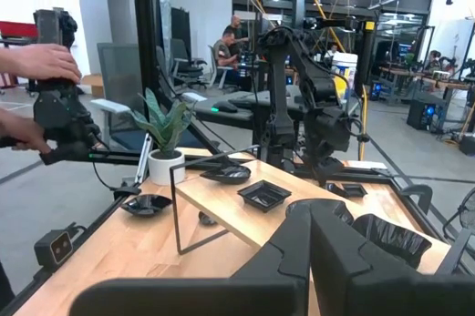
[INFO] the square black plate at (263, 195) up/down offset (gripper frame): 14.7 centimetres down.
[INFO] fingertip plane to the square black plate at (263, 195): 31.6 centimetres.
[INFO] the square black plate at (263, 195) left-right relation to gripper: Left.
